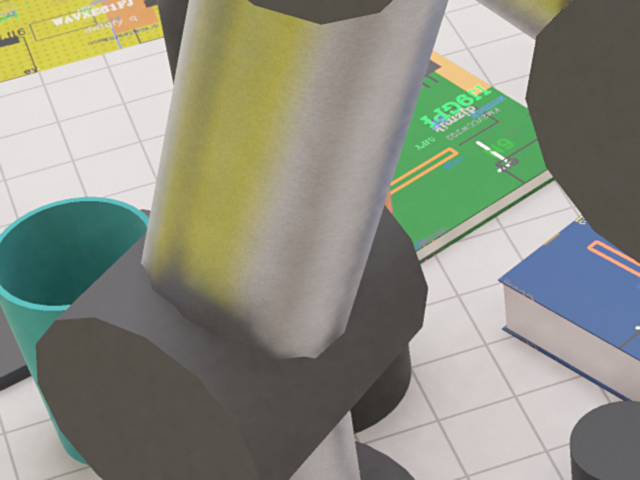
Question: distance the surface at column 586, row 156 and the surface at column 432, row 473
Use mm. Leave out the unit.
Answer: 410

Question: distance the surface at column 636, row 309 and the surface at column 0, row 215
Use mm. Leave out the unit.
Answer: 366

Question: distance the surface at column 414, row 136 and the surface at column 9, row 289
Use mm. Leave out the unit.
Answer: 278

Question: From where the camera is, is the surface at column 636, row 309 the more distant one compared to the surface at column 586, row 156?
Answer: yes

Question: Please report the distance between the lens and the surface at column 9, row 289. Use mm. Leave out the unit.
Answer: 1013

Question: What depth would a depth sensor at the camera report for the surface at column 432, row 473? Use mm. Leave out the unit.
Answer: 1019

